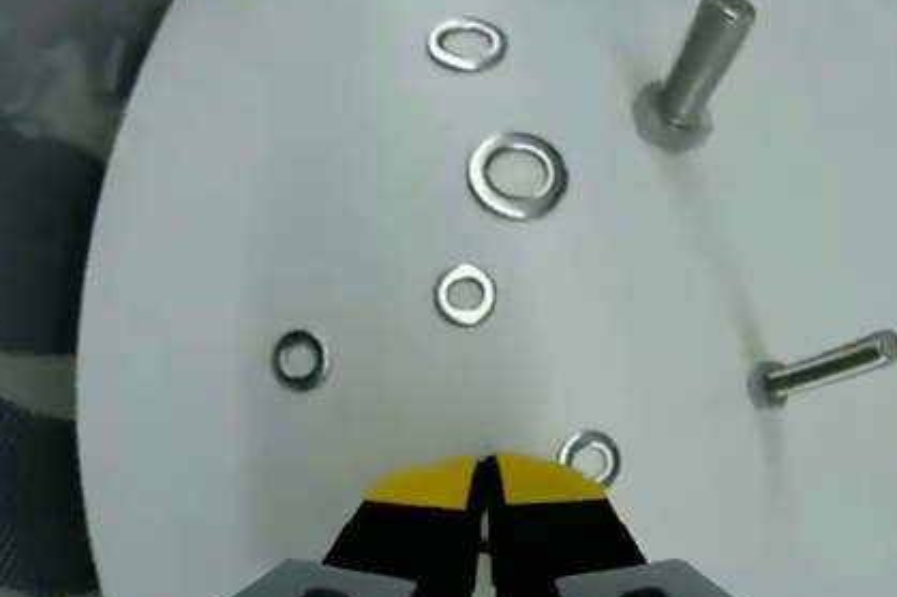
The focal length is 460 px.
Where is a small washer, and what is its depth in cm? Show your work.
Location: (467, 272)
Edge pixels: (444, 274), (485, 315)
Span in the image = √((485 − 444)² + (315 − 274)²) = 58 px
Actual span ≈ 1.8 cm
Distance = focal length × actual span / span in the image = 460 × 1.8 / 58 = 14.3 cm
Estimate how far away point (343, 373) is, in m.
0.132
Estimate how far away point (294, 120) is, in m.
0.171
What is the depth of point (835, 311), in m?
0.136
